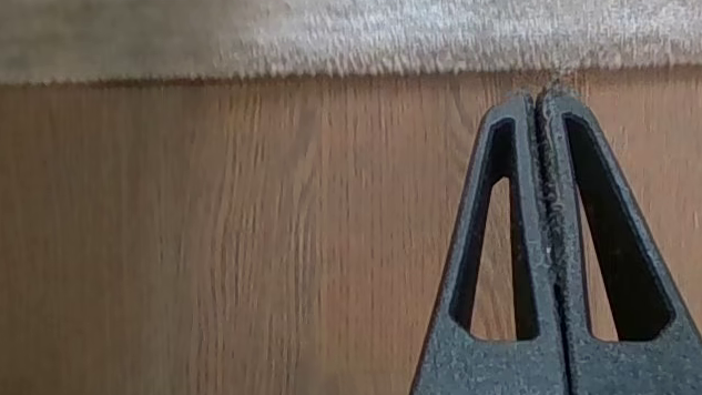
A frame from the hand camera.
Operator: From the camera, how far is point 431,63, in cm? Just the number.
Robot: 65.5
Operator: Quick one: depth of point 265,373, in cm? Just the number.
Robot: 66.3
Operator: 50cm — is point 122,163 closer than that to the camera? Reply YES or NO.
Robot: NO
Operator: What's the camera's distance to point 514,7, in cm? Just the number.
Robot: 64.4
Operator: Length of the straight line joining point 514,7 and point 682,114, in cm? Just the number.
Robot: 18.5
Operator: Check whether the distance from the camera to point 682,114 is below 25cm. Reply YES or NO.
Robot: NO
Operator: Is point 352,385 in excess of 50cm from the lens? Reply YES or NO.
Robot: YES
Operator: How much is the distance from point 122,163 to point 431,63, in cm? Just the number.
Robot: 30.6
